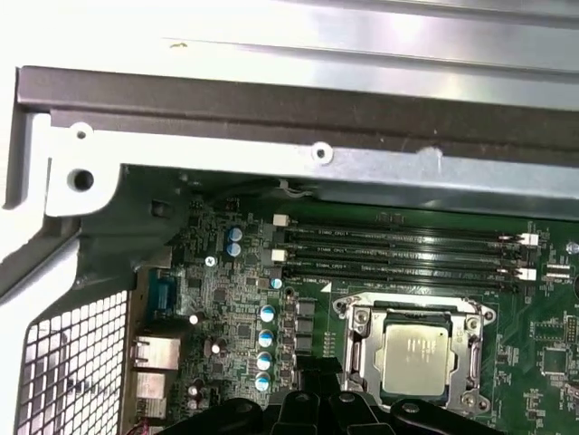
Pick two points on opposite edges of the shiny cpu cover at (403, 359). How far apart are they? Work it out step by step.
True size ≈ 4.9 cm
Endpoints: (375, 358), (453, 362)
Apparent size = √((453 − 375)² + (362 − 358)²) = 78 px
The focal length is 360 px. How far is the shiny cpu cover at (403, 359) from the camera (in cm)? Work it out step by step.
Depth = focal length × true size ÷ apparent size = 360 × 4.9 ÷ 78 = 22.6 cm
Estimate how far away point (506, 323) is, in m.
0.22
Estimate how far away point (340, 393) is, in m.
0.11
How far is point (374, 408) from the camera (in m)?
0.11
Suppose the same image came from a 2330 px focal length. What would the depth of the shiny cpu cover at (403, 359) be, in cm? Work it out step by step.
Depth = focal length × true size ÷ apparent size = 2330 × 4.9 ÷ 78 = 146.4 cm
